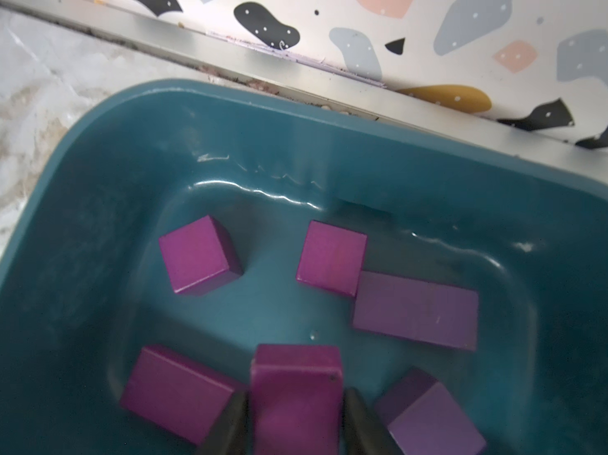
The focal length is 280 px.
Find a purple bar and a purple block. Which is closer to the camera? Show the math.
Purple bar: at (438, 437), depth ≈ 11.8 cm
Purple block: at (297, 374), depth ≈ 8.2 cm
Compare the depths: 8.2 < 11.8
Closer to the camera: purple block
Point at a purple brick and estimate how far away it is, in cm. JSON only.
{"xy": [175, 393], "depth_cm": 13.7}
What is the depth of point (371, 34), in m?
0.177
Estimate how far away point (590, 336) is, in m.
0.120
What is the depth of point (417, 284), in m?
0.143
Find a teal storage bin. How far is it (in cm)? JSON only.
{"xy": [575, 384], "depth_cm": 12.2}
